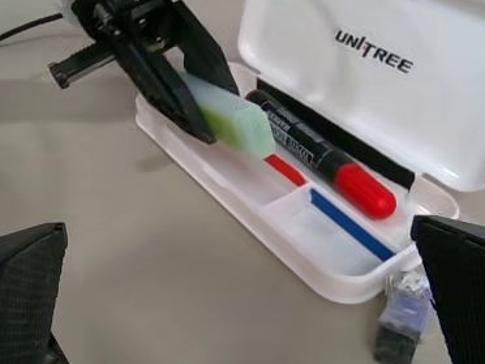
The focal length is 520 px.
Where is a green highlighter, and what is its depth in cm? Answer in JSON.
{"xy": [228, 118], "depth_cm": 24.3}
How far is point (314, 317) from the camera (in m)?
0.220
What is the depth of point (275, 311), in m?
0.224
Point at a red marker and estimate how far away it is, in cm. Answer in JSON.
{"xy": [320, 159], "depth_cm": 27.6}
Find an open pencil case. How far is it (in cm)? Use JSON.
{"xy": [404, 63], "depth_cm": 26.2}
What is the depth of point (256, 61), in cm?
34.6
